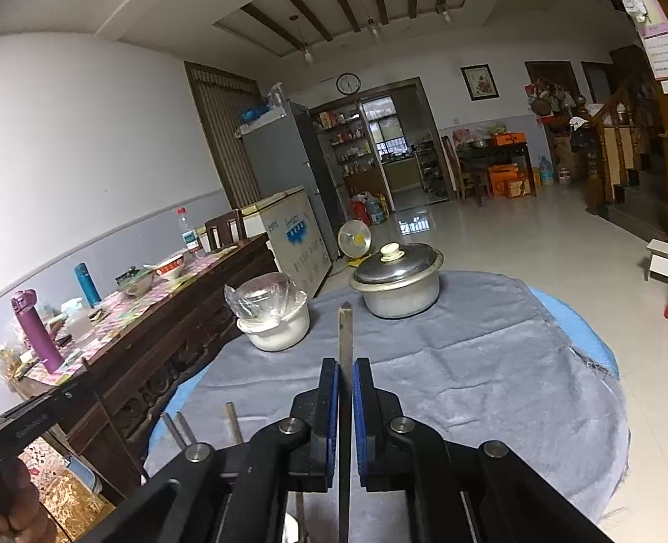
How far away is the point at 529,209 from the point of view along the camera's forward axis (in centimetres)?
291.0

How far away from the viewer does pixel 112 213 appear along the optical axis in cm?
145.3

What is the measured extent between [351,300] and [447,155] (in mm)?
4194

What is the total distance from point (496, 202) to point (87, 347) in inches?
167.28

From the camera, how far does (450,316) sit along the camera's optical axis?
1.936 feet

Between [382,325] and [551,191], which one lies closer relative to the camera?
[382,325]

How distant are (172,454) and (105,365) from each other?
22.7cm

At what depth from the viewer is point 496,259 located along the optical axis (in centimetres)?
207.1

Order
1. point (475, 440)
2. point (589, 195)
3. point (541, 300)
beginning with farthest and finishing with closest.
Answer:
point (589, 195) > point (541, 300) > point (475, 440)

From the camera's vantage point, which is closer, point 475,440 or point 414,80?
point 475,440

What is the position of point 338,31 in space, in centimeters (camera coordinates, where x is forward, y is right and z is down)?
(307.8, 3.3, -321.1)

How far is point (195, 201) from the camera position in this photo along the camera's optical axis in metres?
2.237

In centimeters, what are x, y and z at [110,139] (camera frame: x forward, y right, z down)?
(144.8, -148.1, -89.4)

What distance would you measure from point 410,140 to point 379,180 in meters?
0.897

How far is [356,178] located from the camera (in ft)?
15.374

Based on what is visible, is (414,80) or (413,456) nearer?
(413,456)

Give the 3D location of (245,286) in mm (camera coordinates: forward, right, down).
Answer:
(699, -211, 34)

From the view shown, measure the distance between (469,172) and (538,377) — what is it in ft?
14.073

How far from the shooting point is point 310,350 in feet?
2.123

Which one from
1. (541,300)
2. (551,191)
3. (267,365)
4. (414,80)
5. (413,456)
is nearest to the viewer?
(413,456)

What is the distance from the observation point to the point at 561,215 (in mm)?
2452

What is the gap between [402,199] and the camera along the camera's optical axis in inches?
195.64

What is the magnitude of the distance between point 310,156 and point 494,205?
234.9 centimetres
